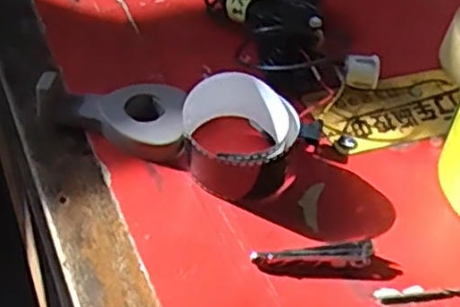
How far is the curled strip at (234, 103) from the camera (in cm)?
38.7
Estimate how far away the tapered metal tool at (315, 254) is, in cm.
35.4
